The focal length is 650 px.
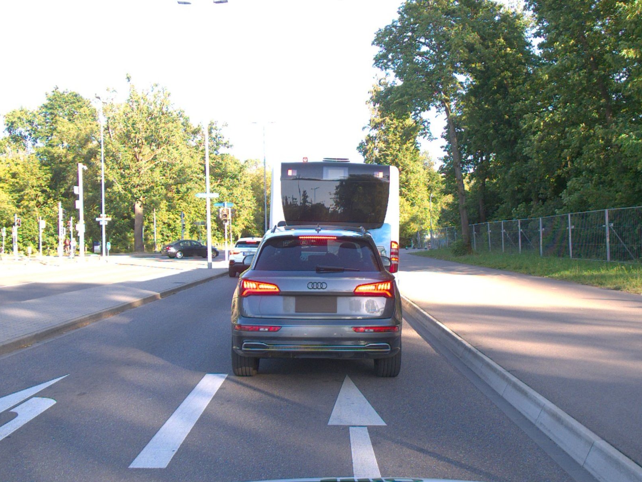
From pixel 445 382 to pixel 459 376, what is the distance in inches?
18.9

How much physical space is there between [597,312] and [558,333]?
2.49 meters

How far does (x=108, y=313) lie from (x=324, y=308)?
24.5ft

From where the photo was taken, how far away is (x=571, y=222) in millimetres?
28428

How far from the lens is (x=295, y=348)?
646cm

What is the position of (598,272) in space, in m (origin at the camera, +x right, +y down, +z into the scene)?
(7.85, 0.85, 18.14)

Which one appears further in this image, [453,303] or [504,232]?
[504,232]

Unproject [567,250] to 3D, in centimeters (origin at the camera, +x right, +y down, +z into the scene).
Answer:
(1119, 39, 2910)

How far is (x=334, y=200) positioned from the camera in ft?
40.3

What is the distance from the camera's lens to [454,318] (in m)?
10.9

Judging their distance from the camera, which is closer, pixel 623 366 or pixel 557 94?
pixel 623 366

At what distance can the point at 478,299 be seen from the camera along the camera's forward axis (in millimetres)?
13729

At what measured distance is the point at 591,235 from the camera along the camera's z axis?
87.0ft

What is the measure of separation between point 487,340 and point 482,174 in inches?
1523

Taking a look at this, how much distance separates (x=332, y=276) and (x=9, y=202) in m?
83.5

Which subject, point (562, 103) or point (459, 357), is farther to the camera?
point (562, 103)

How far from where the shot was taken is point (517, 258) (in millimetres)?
28802

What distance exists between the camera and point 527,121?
34883 millimetres

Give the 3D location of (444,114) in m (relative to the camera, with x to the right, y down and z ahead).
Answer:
(7.99, -7.77, 41.59)

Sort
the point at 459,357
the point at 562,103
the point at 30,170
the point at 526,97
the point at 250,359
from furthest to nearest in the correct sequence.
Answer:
1. the point at 30,170
2. the point at 526,97
3. the point at 562,103
4. the point at 459,357
5. the point at 250,359

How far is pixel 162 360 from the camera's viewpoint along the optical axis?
27.5 feet

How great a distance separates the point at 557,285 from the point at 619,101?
48.6ft

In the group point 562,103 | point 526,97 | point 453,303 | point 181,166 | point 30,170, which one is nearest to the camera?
point 453,303
